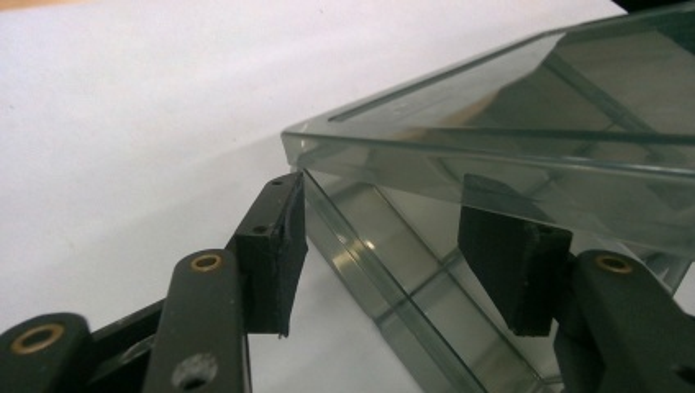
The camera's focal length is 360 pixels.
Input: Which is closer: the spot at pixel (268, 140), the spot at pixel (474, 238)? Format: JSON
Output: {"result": "spot at pixel (474, 238)"}
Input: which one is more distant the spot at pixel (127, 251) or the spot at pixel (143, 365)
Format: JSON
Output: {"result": "spot at pixel (127, 251)"}
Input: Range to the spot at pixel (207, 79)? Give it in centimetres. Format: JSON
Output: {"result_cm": 20.1}
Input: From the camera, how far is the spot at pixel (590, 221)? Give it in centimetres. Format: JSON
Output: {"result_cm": 6.7}
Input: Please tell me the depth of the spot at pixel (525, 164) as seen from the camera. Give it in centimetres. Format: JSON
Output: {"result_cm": 7.3}
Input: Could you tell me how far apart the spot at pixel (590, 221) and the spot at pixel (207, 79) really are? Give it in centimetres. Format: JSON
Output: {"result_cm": 19.7}
